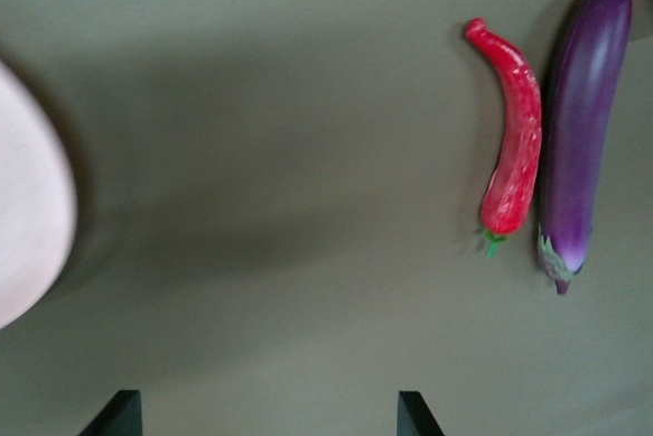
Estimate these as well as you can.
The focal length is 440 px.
Discarding the one that sits higher in the picture, which of the red chili at [507, 200] or the eggplant at [591, 48] is kept?
=> The red chili
Suppose a robot must pull the eggplant at [591, 48], not push it, so it ends up further off-centre in the image. Which side of the eggplant at [591, 48] should the gripper hold, right or left?
=> Right
If horizontal pixel positions are counted from the image's left edge, is the eggplant at [591, 48]'s value smaller or larger than the gripper's?
=> Larger
The red chili at [507, 200] should sit in the middle of the final image. Trimming is not allowed, only adding canvas: which side, right or left?
=> Right
Which way should the camera turn, left or right, for the red chili at [507, 200] to still be visible after whatever is at the centre of the current view has left the frame?
=> Right
